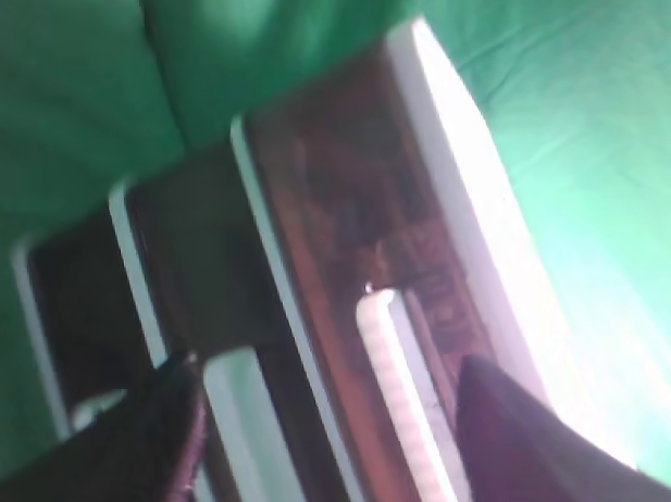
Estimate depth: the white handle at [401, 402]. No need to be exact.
222 mm

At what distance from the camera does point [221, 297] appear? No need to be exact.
279 mm

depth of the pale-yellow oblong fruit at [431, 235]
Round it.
Not visible

